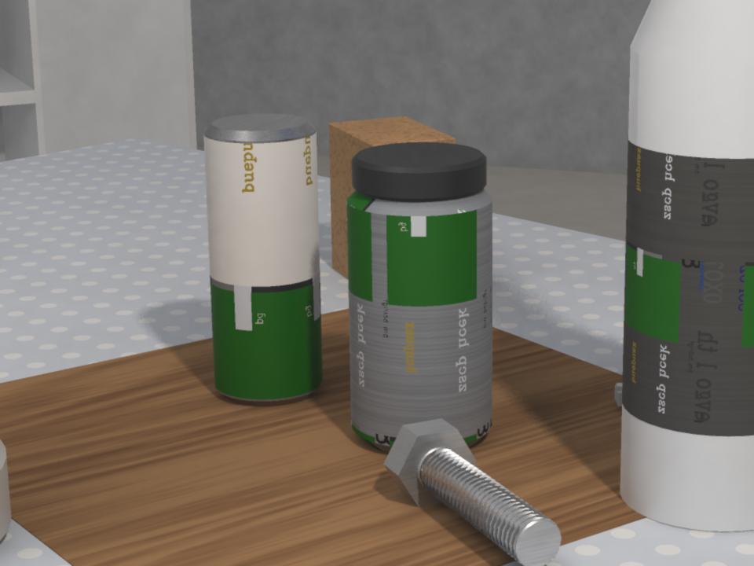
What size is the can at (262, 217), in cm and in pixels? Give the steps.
Physical span ≈ 13.9 cm
Endpoints: (259, 114), (269, 405)
Span in pixels = √((269 − 259)² + (405 − 114)²) = 291 px
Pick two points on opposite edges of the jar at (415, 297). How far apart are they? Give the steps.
Physical span ≈ 6.3 cm
Endpoints: (349, 297), (492, 297)
Span in pixels = 492 − 349 = 143 px
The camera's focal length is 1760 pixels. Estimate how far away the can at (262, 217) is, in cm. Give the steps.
Depth = focal length × physical span / span in pixels = 1760 × 13.9 / 291 = 84.1 cm
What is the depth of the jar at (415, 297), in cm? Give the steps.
Depth = focal length × physical span / span in pixels = 1760 × 6.3 / 143 = 77.5 cm
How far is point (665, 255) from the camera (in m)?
0.674
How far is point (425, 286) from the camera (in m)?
0.749
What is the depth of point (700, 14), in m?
0.650
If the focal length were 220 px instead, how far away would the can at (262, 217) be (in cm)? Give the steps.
Depth = focal length × physical span / span in pixels = 220 × 13.9 / 291 = 10.5 cm
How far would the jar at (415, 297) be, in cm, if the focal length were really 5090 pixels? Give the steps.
Depth = focal length × physical span / span in pixels = 5090 × 6.3 / 143 = 224.2 cm
